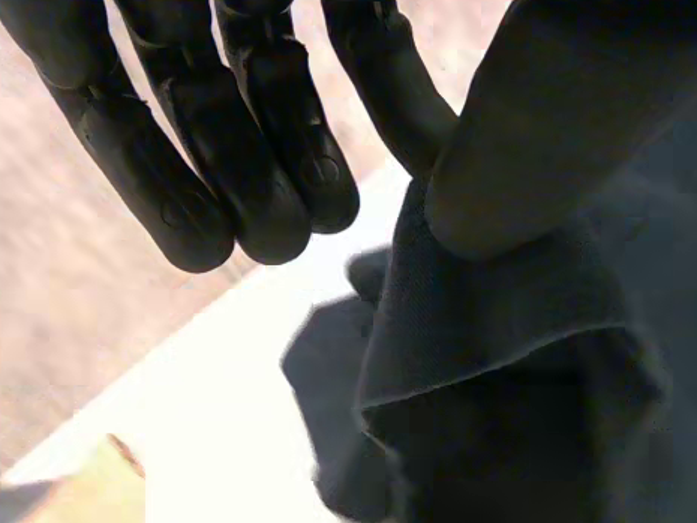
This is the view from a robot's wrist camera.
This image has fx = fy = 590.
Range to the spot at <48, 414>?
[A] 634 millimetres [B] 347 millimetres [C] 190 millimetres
[A]
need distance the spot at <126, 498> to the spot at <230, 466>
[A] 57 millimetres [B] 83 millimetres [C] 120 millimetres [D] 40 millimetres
[B]
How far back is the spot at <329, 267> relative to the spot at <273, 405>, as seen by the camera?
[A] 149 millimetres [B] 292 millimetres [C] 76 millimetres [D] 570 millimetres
[A]
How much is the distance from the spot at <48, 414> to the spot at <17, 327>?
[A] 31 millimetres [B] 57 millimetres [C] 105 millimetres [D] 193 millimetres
[C]
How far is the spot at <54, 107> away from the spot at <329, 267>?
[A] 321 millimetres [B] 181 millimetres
[A]
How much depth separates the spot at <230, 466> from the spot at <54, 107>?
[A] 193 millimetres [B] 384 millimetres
[A]
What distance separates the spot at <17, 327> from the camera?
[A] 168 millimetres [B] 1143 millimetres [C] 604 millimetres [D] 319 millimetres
[C]
